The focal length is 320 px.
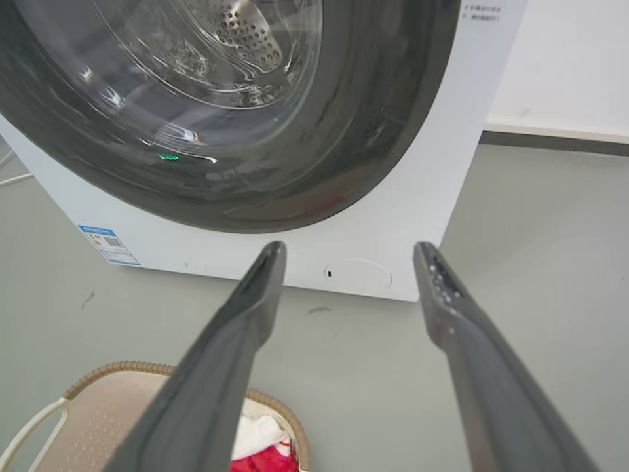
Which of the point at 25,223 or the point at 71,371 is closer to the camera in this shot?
the point at 71,371

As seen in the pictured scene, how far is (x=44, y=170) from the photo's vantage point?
51.6 centimetres

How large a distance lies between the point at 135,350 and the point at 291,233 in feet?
1.220

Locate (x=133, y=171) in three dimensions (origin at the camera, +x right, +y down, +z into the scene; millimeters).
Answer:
(-224, -80, 418)

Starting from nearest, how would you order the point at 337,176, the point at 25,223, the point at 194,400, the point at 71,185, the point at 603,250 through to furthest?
the point at 194,400
the point at 337,176
the point at 71,185
the point at 603,250
the point at 25,223

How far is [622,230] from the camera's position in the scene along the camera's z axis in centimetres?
68.4

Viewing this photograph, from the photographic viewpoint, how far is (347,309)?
62.9 centimetres

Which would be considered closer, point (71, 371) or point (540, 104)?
point (71, 371)

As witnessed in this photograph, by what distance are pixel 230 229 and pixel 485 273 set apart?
0.521 meters

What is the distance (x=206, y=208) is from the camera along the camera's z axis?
42.9 cm

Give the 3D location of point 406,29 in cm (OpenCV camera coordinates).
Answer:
(6.5, -14.6, 22.1)

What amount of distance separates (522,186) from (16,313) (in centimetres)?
120.2

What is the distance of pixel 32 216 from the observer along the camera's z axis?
89.3 centimetres

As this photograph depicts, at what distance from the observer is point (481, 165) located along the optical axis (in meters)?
0.880

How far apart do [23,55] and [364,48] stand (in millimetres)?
360

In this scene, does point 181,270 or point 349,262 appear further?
point 181,270

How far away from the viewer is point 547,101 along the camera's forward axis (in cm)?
79.3

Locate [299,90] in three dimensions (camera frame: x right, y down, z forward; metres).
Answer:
(-0.015, -0.147, 0.328)

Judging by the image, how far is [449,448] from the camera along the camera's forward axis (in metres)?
0.453

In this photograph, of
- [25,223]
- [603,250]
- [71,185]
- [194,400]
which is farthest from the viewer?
[25,223]

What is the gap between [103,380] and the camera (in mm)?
419

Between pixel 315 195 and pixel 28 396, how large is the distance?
616mm

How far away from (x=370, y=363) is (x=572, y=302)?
1.372 ft
